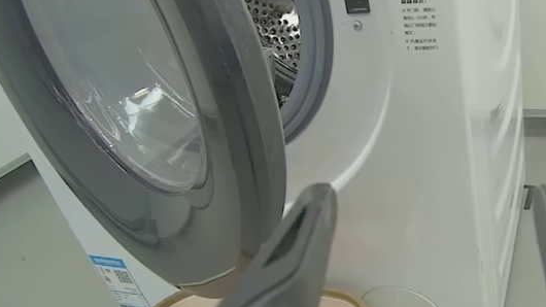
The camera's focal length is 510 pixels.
(1) Of the two, the spot at (x=447, y=201) and the spot at (x=27, y=279), which one is farther back?
(A) the spot at (x=27, y=279)
(B) the spot at (x=447, y=201)
Solution: A
(2) Is the spot at (x=116, y=263) located more distant from the camera compared to the spot at (x=425, y=263)?
(A) Yes
(B) No
Solution: A
(3) 20 centimeters — is the spot at (x=447, y=129) closer than that to the camera?
(A) Yes
(B) No
Solution: B
(4) What is the range offset of the spot at (x=124, y=166) behind the spot at (x=356, y=78)?
(A) 3.9 centimeters
(B) 8.5 centimeters
Solution: B
(5) How far off is the spot at (x=447, y=129) from the spot at (x=356, y=78)?
(A) 20.3 centimeters
(B) 10.0 centimeters
Solution: B
(6) So how far is the spot at (x=116, y=263) from the spot at (x=425, y=263)?
(A) 26.3 centimeters
(B) 7.8 centimeters
(C) 48.1 centimeters
(D) 14.3 centimeters
Solution: C
